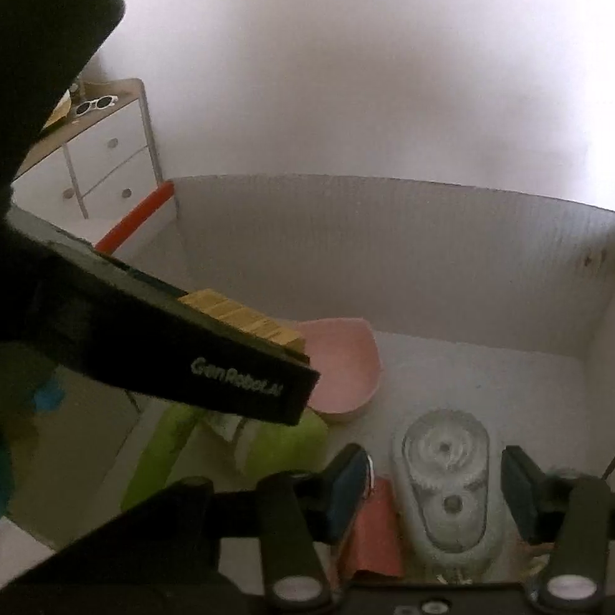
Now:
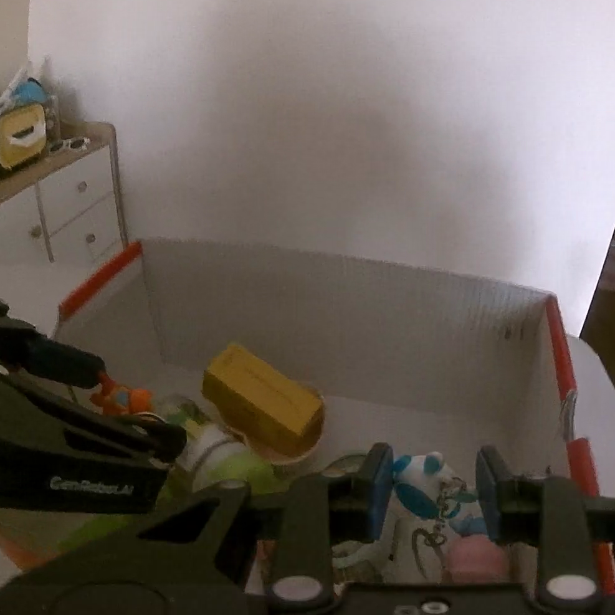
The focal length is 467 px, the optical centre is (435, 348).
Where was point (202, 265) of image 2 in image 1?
[241, 199]
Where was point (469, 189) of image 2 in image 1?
[517, 117]
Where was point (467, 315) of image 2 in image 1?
[542, 240]
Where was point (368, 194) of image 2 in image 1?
[413, 126]
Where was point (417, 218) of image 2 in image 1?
[465, 149]
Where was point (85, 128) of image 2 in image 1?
[112, 86]
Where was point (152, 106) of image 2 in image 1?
[179, 56]
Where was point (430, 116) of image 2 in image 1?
[472, 45]
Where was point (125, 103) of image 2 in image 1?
[150, 56]
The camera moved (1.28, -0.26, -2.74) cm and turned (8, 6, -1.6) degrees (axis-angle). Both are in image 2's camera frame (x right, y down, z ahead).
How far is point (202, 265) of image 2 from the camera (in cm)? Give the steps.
In image 1: (241, 199)
Lens distortion: too large to triangulate
Depth ≈ 26.7 cm
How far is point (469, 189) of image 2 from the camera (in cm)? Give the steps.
In image 1: (517, 117)
Lens distortion: too large to triangulate
Depth ≈ 100.3 cm
